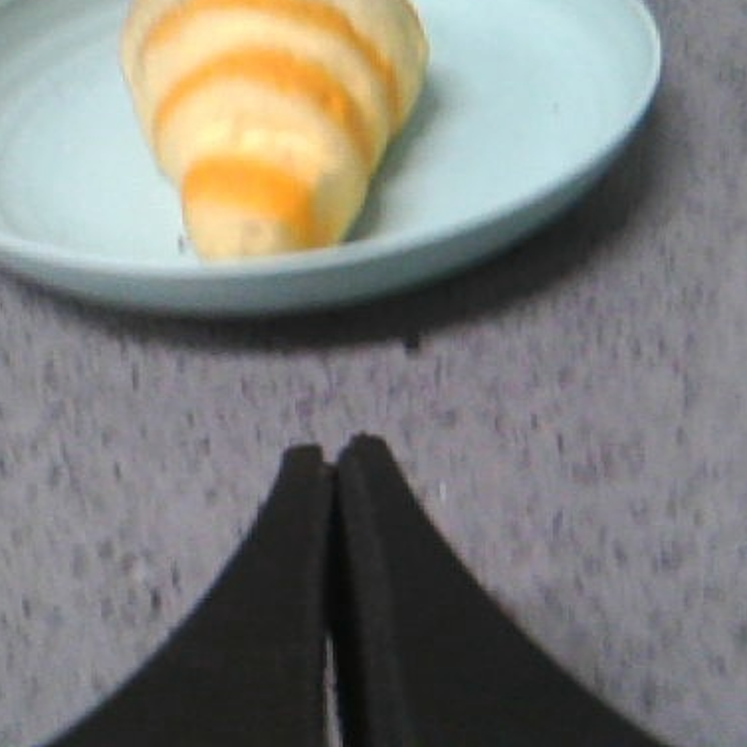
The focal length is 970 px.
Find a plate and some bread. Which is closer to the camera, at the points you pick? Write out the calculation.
Plate: pixel (14, 141), depth ~ 28.0 cm
Bread: pixel (274, 54), depth ~ 22.8 cm
Depths: 22.8 < 28.0
Closer to the camera: bread
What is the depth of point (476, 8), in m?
0.318
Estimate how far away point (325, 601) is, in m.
0.080
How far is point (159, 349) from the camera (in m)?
0.210
